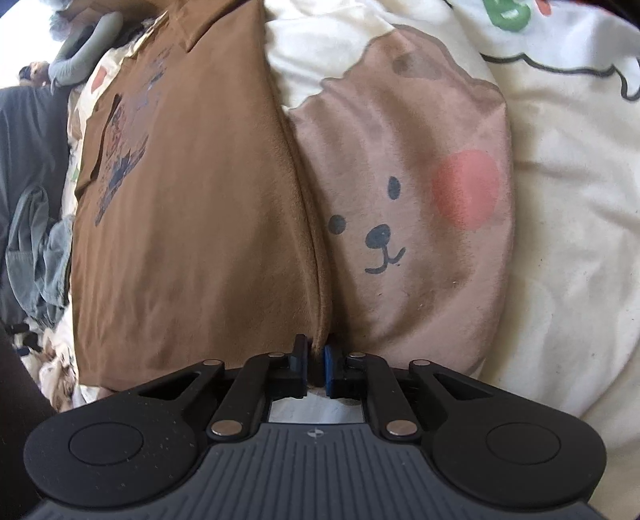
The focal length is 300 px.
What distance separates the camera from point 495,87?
100mm

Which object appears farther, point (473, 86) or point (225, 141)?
point (225, 141)

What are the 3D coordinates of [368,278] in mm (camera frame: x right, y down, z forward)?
(24, 2, 148)

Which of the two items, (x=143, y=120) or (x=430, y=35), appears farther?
(x=143, y=120)

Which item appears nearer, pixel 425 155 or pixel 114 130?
pixel 425 155

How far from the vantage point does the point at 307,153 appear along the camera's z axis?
0.167m

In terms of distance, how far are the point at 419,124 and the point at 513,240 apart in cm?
7.2

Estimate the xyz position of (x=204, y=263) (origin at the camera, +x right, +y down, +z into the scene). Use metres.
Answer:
(-0.082, -0.008, 0.205)

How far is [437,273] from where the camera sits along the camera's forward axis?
126mm

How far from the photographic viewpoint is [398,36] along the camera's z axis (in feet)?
0.431

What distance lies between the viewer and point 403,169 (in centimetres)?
13.4

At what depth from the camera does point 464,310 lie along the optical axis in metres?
0.116

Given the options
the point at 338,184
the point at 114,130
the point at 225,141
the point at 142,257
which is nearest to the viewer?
the point at 338,184

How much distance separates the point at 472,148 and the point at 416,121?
0.033m

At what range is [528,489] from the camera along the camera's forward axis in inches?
1.32

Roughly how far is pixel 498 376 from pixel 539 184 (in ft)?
0.284

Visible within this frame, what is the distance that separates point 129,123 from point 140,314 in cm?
30.3

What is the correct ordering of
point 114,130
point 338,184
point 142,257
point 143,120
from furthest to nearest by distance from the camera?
point 114,130 → point 143,120 → point 142,257 → point 338,184

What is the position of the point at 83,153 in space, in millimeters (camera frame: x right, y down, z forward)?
(-547, -278, 490)

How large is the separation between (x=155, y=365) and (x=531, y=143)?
31.6cm

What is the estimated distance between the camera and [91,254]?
0.383 meters

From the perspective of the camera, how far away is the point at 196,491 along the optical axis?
0.125 ft

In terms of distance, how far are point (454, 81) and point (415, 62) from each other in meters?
0.029
